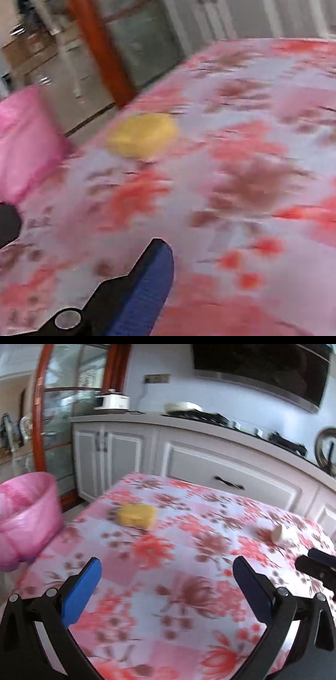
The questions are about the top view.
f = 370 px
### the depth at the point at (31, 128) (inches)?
18.4 in

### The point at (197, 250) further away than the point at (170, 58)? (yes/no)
no

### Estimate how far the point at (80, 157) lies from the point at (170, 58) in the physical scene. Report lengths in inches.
49.7 in

